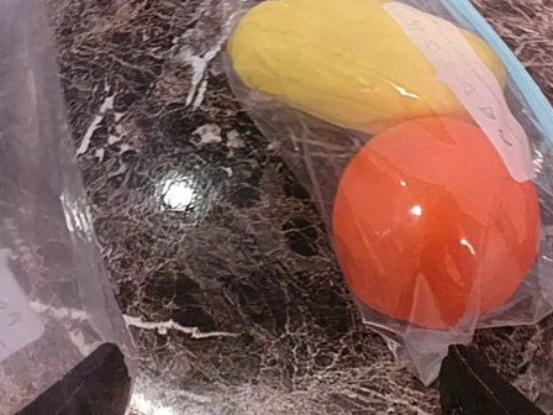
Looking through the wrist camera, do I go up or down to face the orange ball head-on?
In the picture, up.
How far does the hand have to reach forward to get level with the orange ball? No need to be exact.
3 cm or so.
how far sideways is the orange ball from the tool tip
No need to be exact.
4 cm right, roughly.
